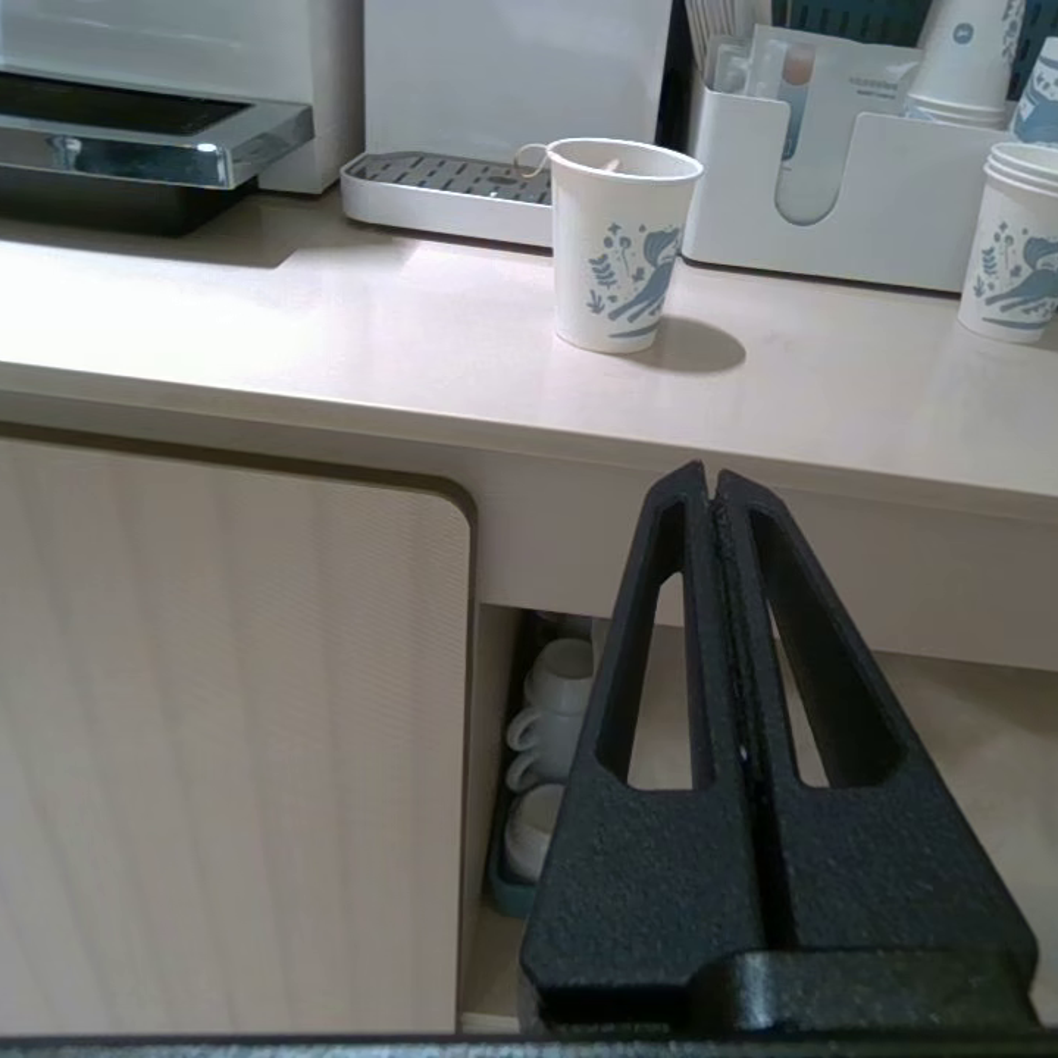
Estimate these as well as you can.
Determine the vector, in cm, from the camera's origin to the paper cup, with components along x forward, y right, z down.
(42.7, -0.3, -15.7)

